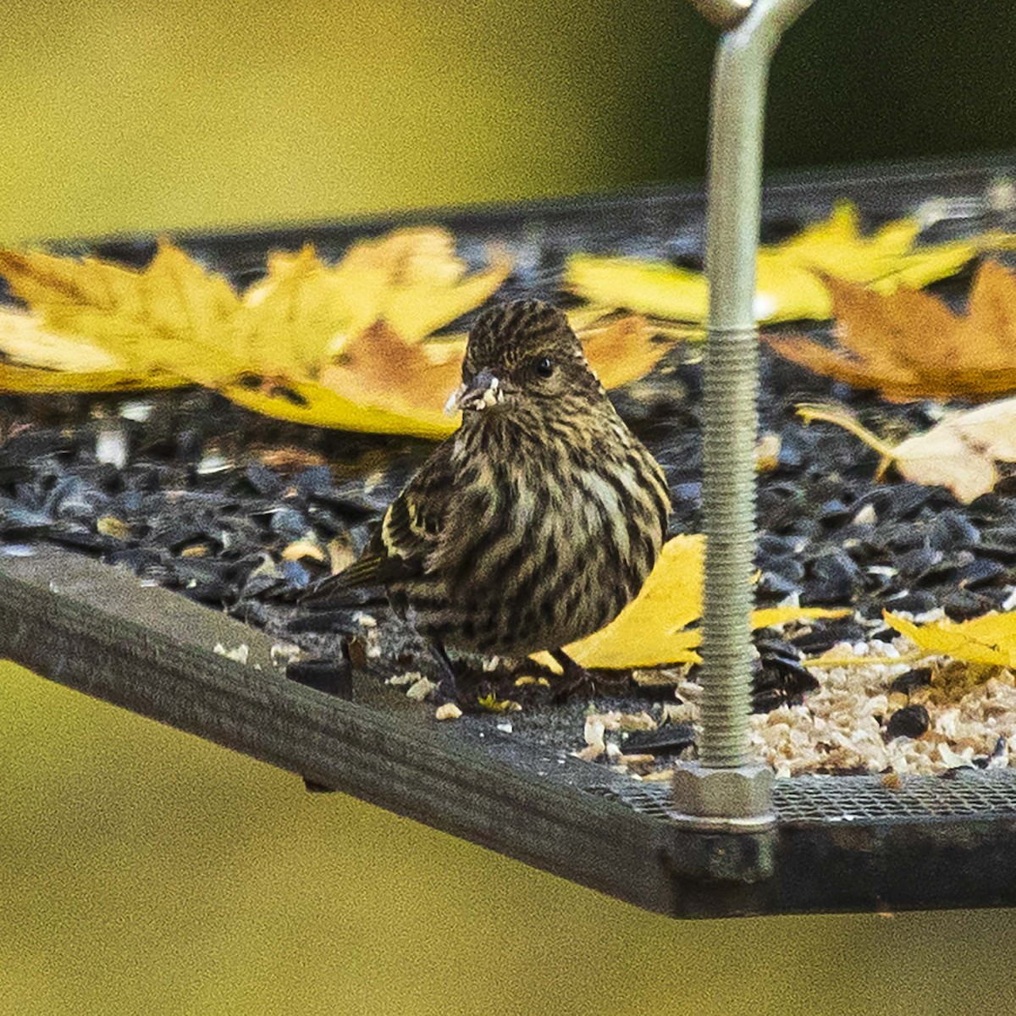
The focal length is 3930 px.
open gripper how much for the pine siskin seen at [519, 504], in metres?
0.049 m

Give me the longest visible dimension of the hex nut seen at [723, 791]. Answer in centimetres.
1.5 cm

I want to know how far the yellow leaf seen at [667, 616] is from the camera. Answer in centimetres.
74.8 cm

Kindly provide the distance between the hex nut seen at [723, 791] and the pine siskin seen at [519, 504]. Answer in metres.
0.174 m

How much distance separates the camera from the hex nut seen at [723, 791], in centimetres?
60.2 cm

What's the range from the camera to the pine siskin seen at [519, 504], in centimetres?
76.8 cm

